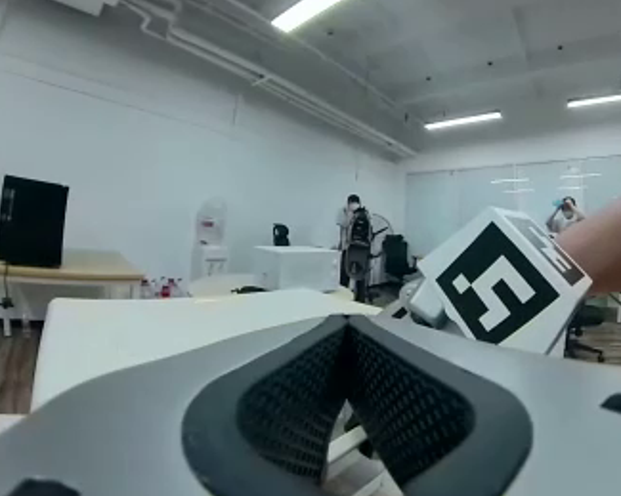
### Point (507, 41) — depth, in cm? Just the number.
256.6

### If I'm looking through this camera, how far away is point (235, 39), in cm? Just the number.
275.5

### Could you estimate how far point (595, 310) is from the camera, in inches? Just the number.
75.9

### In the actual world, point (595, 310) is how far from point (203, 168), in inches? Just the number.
160.9

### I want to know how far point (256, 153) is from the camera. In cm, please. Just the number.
337.3

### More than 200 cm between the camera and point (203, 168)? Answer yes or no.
yes

